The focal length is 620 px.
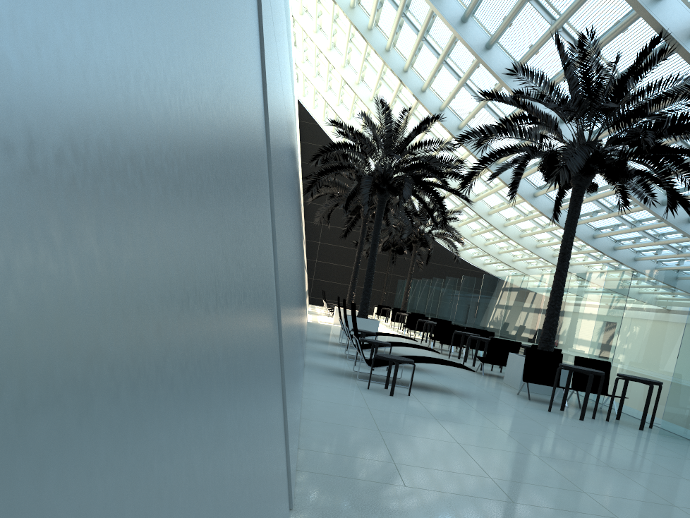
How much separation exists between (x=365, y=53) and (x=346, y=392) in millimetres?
21026

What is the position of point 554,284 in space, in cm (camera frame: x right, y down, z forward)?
(420, 52, 1239)

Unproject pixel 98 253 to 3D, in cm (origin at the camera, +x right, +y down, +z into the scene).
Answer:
(-23, 0, 58)

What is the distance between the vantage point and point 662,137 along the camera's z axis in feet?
38.2

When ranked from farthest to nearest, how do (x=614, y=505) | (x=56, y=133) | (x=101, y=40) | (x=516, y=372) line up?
1. (x=516, y=372)
2. (x=614, y=505)
3. (x=101, y=40)
4. (x=56, y=133)

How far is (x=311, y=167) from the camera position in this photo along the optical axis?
42754mm

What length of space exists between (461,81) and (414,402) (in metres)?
15.1

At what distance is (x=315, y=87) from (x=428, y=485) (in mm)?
33830

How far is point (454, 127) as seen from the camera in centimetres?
2424

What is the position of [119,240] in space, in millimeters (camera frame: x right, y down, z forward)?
(-232, -18, 649)

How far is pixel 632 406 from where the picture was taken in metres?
10.7

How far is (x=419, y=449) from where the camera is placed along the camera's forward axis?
5431mm

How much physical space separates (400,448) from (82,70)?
17.0ft

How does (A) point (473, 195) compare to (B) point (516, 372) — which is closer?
(B) point (516, 372)

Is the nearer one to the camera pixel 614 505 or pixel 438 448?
pixel 614 505

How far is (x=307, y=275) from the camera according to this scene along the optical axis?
42440mm

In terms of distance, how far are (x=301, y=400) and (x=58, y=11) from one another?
658cm

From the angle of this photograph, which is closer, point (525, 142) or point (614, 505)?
point (614, 505)

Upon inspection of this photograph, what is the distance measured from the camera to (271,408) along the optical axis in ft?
8.30

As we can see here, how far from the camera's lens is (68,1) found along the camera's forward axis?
577mm

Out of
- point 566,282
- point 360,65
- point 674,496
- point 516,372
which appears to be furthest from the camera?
point 360,65

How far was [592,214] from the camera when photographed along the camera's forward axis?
23053 millimetres

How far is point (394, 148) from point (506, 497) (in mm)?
13890
